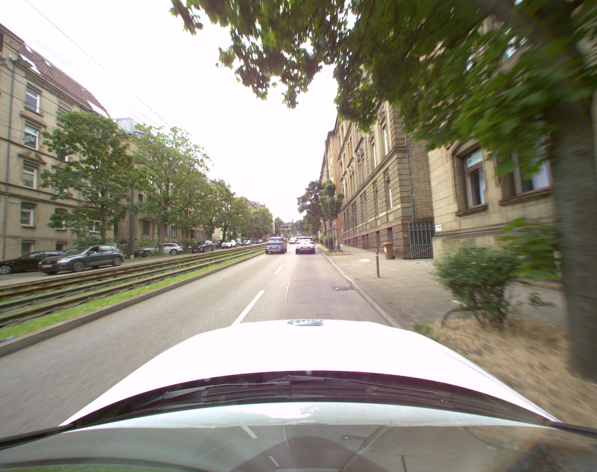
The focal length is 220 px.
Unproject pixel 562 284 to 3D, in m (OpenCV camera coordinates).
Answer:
(2.23, 0.43, 1.92)

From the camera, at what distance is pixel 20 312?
5228 millimetres

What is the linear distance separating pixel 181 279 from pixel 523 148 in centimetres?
901

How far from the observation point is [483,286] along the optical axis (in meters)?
2.81

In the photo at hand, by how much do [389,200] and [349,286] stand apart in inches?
355

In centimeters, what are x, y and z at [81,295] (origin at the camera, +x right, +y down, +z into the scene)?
(-666, 180, 673)

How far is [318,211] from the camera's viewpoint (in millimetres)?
27090

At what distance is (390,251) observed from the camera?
12.3m

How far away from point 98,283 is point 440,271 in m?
11.4

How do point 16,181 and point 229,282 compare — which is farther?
point 16,181

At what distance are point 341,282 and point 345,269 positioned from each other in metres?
2.06

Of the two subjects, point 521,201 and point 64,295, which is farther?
point 64,295

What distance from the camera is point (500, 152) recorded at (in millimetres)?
2102

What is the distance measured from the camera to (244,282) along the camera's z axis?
760 cm

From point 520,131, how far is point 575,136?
358 mm

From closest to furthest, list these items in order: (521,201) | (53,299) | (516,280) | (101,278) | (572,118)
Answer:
(572,118) → (516,280) → (521,201) → (53,299) → (101,278)

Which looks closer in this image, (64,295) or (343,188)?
(64,295)

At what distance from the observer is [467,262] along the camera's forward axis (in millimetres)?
2850

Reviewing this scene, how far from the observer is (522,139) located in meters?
1.95

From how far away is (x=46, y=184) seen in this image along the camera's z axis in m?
16.7

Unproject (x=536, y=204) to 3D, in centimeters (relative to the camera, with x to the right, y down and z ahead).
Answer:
(526, -67, 503)

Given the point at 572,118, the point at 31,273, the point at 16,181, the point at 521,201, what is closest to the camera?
the point at 572,118

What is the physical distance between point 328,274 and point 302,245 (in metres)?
10.4
